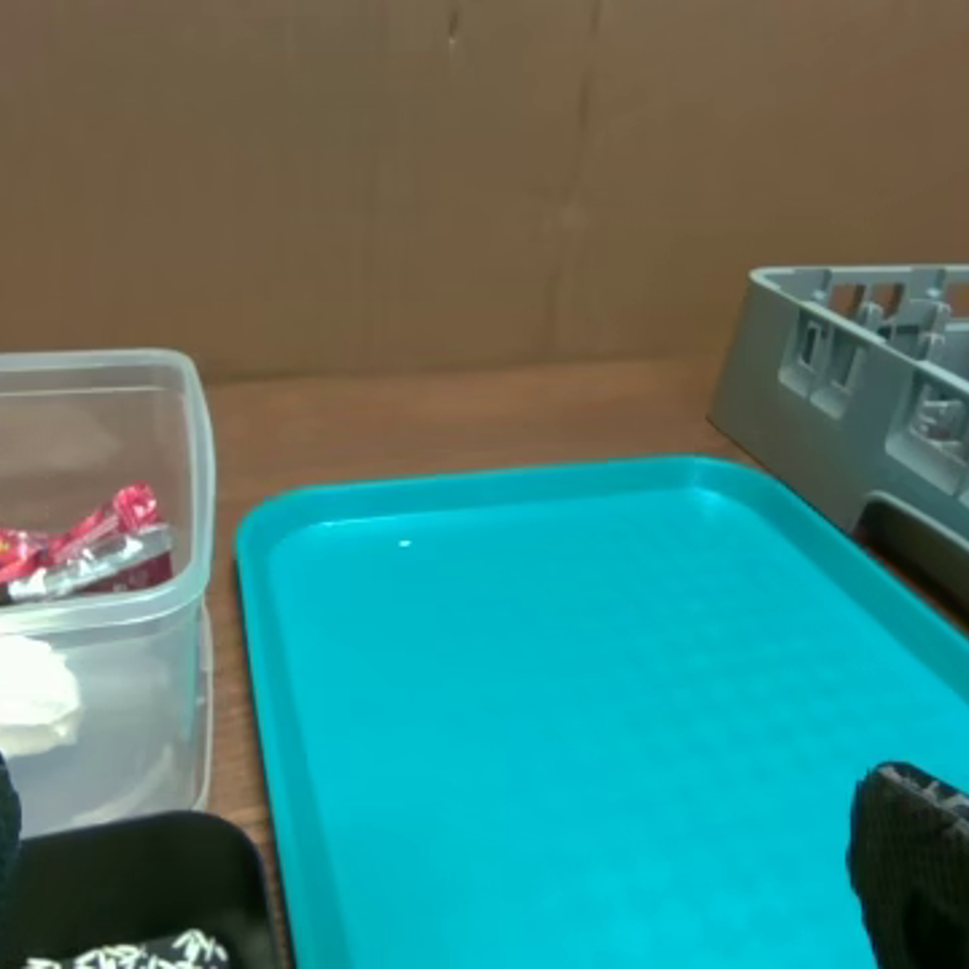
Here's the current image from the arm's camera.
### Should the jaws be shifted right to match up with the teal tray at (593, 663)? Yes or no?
yes

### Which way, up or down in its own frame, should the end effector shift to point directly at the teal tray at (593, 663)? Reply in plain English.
For pointing at the teal tray at (593, 663), the required vertical shift in the gripper frame is down.

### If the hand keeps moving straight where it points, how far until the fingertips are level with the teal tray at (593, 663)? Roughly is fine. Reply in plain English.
Counting only the direction the gripper points, the teal tray at (593, 663) is ahead of the jaw tips by 23 cm.

